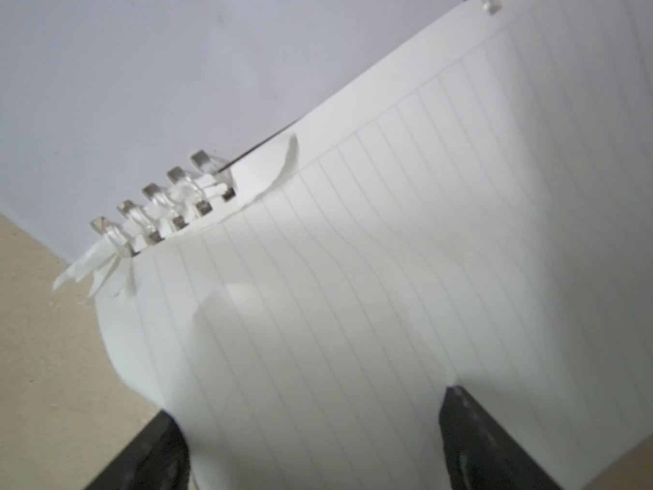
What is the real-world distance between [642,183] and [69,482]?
0.233 m

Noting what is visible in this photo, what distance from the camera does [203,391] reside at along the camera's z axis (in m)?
0.087

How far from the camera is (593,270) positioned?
3.94 inches

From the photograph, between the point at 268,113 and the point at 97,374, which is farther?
the point at 97,374

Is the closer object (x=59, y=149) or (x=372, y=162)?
(x=372, y=162)

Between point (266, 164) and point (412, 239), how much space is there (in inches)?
1.96

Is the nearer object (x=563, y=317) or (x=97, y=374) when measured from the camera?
(x=563, y=317)

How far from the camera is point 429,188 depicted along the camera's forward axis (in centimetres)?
10.0

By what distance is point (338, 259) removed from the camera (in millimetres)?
97

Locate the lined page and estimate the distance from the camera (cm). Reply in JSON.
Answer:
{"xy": [438, 253], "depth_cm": 9.8}

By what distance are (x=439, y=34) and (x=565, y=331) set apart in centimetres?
9.1

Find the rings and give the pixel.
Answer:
[162,202]

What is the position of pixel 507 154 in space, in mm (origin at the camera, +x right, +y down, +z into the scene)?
(55, -26, 99)

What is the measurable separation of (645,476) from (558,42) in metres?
0.151

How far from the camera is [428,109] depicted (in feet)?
0.324

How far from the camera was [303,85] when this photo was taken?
10.9 cm

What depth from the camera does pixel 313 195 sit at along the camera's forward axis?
0.329 ft

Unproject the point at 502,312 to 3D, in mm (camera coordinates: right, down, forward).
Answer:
(50, 18, 96)

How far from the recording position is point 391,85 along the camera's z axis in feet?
0.332
